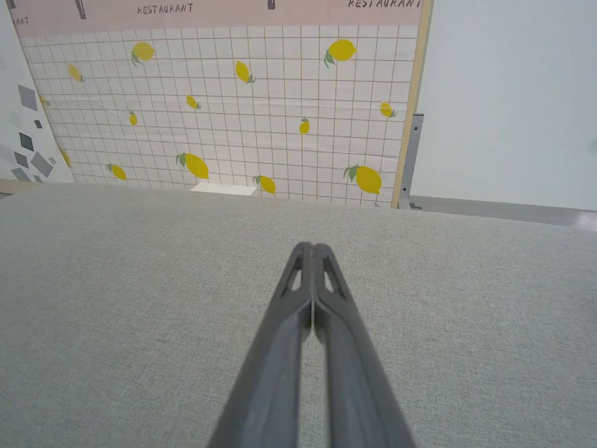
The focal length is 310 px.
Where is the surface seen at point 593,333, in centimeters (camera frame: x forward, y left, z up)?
(25.6, -25.7, -9.5)

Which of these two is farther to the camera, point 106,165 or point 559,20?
point 106,165

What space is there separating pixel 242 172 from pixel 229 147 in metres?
0.089

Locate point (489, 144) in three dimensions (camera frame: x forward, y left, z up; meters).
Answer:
(0.975, -0.615, 0.256)

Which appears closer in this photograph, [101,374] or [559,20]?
[101,374]

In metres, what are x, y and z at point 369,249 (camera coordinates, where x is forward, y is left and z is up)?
(0.357, -0.083, -0.030)

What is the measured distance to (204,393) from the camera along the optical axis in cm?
22.0

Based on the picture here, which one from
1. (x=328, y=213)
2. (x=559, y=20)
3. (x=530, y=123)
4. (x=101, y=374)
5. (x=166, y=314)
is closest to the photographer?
(x=101, y=374)

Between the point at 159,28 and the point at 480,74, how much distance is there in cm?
94.0

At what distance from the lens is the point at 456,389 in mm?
214

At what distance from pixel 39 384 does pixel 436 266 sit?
0.371 m

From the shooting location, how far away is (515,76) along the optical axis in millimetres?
864

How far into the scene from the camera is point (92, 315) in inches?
11.06

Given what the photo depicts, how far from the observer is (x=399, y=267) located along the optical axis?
329 mm

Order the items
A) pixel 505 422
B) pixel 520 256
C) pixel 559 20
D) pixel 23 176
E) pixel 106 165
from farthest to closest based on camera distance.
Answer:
pixel 23 176 → pixel 106 165 → pixel 559 20 → pixel 520 256 → pixel 505 422

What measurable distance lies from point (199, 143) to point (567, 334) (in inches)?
39.92

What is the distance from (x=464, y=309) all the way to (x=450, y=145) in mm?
874

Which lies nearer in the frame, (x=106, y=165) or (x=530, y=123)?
(x=530, y=123)

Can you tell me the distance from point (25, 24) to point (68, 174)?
52.5 centimetres

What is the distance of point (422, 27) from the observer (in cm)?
72.2

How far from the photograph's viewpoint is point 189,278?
0.319 meters

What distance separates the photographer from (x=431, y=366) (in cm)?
23.0

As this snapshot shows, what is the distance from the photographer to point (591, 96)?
0.842m
